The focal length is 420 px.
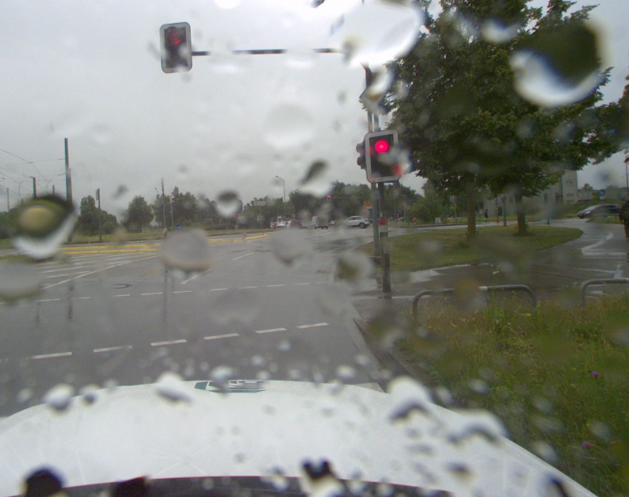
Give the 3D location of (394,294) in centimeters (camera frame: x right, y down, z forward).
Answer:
(139, 85, 872)

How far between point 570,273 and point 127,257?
48.8 feet

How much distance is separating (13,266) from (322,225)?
171 ft

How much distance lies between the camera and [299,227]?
7011 cm

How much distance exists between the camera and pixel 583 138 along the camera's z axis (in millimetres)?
25639

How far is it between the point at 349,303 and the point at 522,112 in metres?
12.6

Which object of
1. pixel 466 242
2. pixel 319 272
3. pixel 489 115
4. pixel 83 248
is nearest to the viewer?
pixel 319 272

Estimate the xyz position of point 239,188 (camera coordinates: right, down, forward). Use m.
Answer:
(-8.47, -6.49, 44.71)

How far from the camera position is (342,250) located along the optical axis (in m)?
15.4

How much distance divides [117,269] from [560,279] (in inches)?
450

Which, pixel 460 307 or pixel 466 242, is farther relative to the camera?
pixel 466 242

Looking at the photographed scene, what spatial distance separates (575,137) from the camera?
23920 millimetres

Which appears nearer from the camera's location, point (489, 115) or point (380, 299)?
point (380, 299)

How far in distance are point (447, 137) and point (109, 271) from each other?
12.2 meters

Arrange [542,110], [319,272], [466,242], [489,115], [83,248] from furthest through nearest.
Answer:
1. [83,248]
2. [466,242]
3. [489,115]
4. [542,110]
5. [319,272]

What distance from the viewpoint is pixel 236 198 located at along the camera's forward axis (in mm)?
44662

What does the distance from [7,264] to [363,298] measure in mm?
12092

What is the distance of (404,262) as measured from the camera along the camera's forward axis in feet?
44.9

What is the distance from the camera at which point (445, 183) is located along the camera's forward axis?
2674cm

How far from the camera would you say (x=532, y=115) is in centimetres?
1536

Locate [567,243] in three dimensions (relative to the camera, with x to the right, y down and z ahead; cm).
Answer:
(962, -29, 1939)

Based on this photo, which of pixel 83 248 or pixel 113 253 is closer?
pixel 113 253

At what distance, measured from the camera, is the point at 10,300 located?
7.42 m
